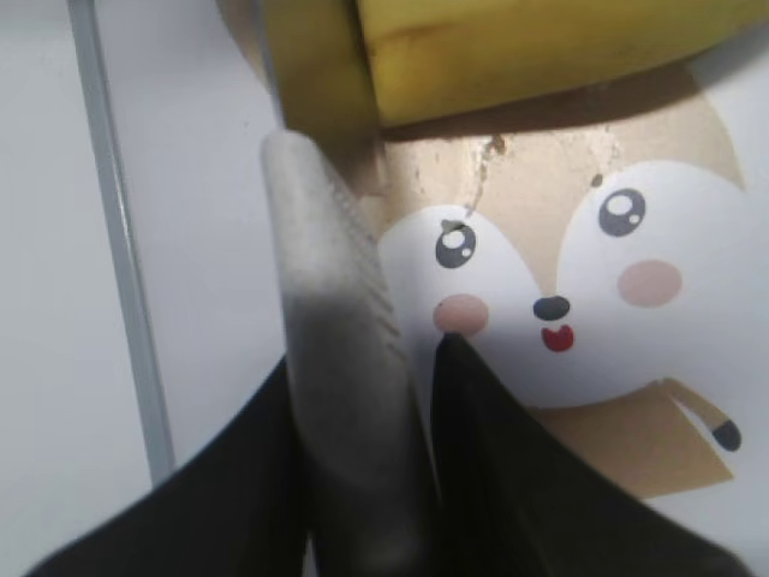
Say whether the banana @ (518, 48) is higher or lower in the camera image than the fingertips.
The banana @ (518, 48) is higher in the camera image.
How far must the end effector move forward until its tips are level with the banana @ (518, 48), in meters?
About 0.017 m, forward only.
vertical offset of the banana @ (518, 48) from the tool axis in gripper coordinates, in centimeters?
The gripper should go 6.4 cm up.
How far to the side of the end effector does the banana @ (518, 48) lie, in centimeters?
About 2.6 cm right, I think.
